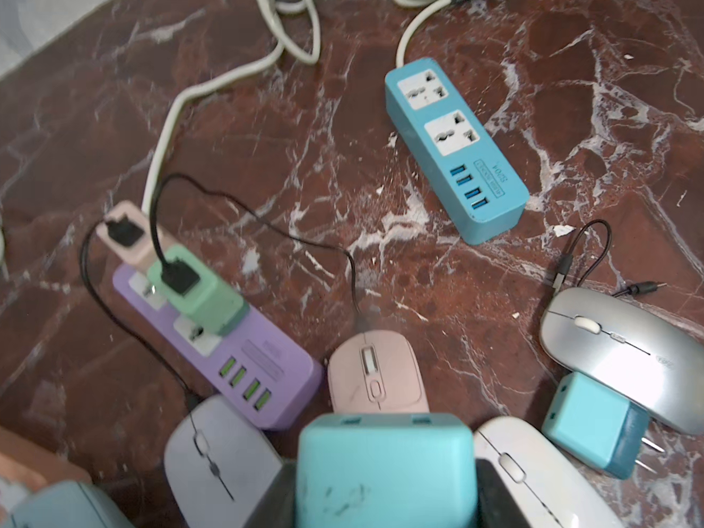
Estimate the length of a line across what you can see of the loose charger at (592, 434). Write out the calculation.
Physical size: about 4.3 cm
Edges: (579, 460), (615, 391)
Size in pixels = sqrt((615 - 579)^2 + (460 - 391)^2) = 78 px
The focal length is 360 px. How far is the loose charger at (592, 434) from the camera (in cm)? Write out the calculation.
Depth = focal length * physical size / size in pixels = 360 * 4.3 / 78 = 19.8 cm
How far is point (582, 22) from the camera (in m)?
0.37
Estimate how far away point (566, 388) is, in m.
0.23
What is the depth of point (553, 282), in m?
0.27
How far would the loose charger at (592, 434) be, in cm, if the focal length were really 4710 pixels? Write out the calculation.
Depth = focal length * physical size / size in pixels = 4710 * 4.3 / 78 = 259.7 cm
